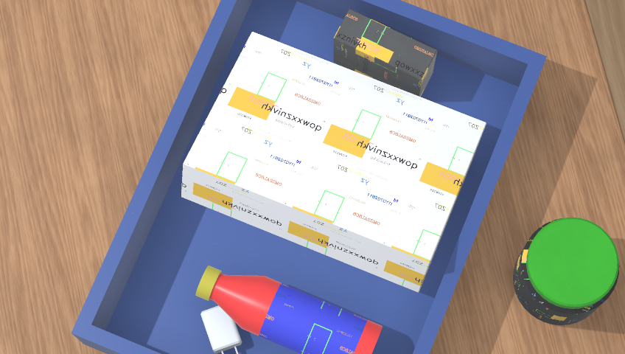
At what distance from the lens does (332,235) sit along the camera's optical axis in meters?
1.391

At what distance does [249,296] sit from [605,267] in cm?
31.7

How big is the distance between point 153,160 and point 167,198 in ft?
0.245

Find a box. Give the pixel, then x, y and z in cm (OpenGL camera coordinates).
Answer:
(383, 53), at (6.6, 11.4, -144.4)

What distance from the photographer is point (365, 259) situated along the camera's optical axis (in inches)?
55.25

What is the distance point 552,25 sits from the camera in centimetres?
152.8

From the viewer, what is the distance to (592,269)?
1375 millimetres

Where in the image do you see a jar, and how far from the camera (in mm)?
(566, 271), 1375 mm

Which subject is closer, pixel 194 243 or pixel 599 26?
pixel 194 243

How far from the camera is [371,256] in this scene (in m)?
1.395

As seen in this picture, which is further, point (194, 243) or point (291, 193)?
point (194, 243)

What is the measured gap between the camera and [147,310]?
1463mm

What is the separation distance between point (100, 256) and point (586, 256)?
45.3 centimetres

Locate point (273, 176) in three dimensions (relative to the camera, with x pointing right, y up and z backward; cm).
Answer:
(-3.4, 0.0, -139.1)

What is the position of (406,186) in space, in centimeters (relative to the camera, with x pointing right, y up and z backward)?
(8.4, -0.8, -140.0)

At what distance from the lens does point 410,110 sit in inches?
56.73

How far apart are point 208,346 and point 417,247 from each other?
228 mm

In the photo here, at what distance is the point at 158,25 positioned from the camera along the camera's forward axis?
1533mm

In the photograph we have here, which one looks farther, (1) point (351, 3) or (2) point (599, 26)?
(2) point (599, 26)
